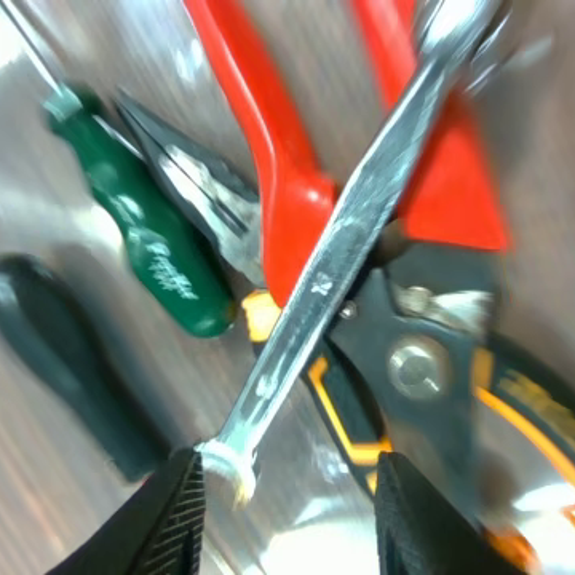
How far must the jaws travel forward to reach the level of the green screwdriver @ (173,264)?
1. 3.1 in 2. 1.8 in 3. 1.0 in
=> 2.
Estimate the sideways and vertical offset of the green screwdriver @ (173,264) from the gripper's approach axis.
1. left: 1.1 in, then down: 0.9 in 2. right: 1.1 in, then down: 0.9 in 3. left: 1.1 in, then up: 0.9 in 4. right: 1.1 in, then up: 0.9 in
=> 3.
